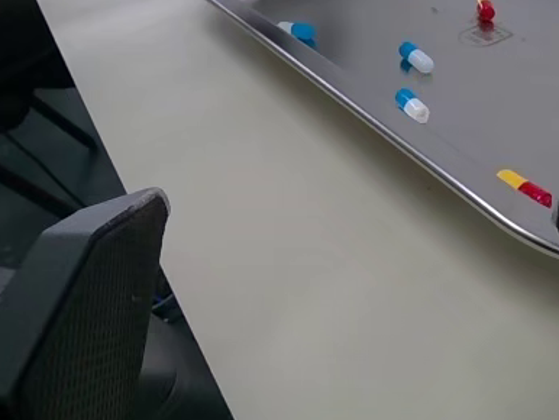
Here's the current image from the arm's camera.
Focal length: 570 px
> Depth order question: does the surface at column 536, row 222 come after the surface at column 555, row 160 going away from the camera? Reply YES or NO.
NO.
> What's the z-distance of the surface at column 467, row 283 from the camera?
About 6 in.
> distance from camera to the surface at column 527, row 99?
About 9 in.
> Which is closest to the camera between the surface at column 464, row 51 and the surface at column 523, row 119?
The surface at column 523, row 119.
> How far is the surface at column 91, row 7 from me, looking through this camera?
About 15 in.
